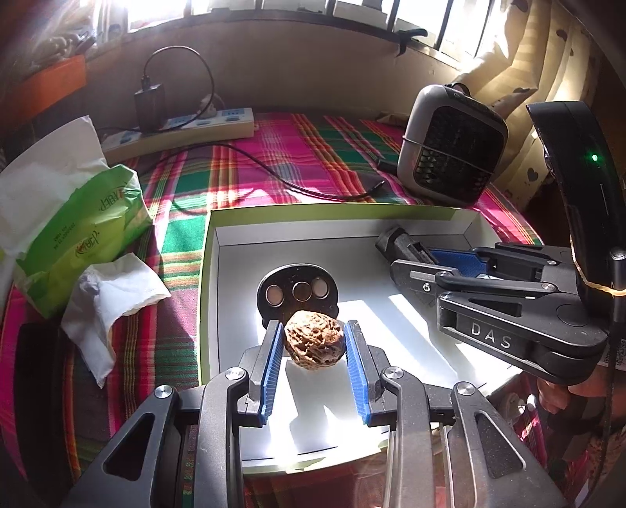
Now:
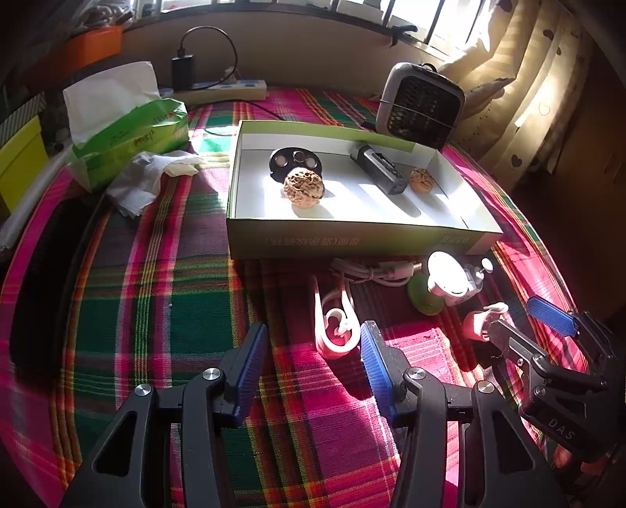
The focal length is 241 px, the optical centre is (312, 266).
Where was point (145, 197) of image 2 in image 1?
[102, 354]
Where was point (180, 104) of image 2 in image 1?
[132, 174]
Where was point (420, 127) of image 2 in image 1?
[453, 175]
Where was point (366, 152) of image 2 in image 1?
[398, 242]
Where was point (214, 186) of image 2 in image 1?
[187, 327]
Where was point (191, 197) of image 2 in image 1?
[160, 348]
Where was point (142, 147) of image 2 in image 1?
[89, 254]
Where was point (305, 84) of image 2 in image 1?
[302, 107]
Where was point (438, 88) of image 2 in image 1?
[478, 121]
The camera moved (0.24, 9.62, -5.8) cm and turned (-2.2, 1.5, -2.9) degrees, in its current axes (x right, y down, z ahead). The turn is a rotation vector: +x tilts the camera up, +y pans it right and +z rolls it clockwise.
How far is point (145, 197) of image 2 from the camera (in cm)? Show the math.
Same point in image 1: (102, 354)
Lens distortion: too large to triangulate
Estimated depth ≈ 15.0 cm
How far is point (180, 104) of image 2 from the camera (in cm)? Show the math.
Same point in image 1: (132, 174)
Lens distortion: too large to triangulate
Estimated depth ≈ 19.7 cm
